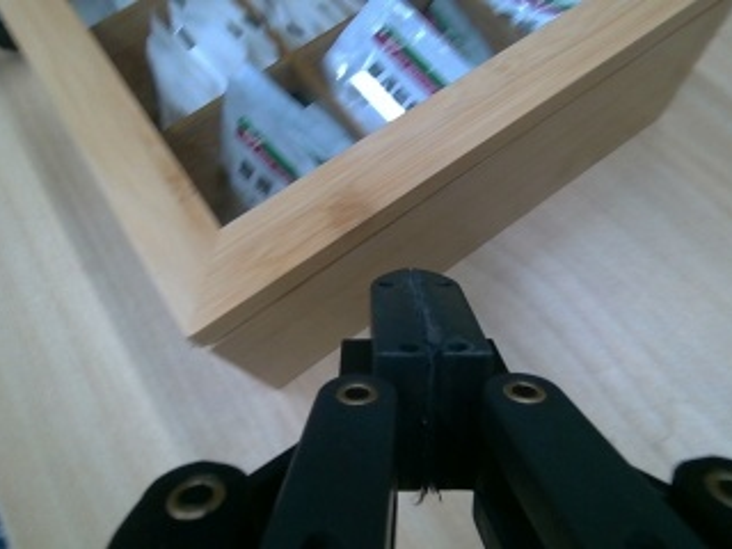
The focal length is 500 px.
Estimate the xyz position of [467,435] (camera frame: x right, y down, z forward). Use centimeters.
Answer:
(1.6, 2.5, 7.8)

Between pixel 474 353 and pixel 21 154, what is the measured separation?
30.2cm

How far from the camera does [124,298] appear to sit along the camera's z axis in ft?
0.78

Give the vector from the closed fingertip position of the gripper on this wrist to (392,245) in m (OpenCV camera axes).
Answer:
(-0.001, -0.016, 0.055)

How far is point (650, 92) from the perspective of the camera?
0.21m

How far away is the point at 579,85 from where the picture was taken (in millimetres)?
159

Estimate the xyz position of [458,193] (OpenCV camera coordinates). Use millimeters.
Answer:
(31, -27, 167)

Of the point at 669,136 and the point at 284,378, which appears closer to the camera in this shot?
the point at 284,378

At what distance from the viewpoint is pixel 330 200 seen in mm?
145

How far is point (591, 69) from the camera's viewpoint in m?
0.15

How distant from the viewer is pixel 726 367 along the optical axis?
199mm

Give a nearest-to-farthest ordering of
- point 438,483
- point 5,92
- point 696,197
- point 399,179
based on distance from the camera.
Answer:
point 438,483 → point 399,179 → point 696,197 → point 5,92

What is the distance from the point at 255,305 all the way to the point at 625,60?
0.15 m

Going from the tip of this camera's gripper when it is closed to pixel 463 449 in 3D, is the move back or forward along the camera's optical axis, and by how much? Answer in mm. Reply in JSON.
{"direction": "back", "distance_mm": 34}

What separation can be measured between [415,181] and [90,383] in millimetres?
178

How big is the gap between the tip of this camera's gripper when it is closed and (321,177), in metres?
0.06

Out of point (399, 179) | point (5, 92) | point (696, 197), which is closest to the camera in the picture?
point (399, 179)

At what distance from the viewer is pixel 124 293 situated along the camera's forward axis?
24.0 cm

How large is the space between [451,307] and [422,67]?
0.12 meters

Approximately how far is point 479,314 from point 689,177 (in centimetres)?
12.2

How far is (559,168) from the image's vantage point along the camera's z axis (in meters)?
0.21

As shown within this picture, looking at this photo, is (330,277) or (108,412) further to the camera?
(108,412)

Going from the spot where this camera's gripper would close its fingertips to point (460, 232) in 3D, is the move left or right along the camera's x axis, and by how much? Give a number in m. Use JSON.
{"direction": "right", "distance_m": 0.028}

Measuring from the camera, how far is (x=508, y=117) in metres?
0.15

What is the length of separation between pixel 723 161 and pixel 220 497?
0.27 meters

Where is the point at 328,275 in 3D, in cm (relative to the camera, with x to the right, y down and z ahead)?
(-1.2, 0.0, 15.6)

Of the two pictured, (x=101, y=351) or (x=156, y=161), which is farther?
(x=101, y=351)
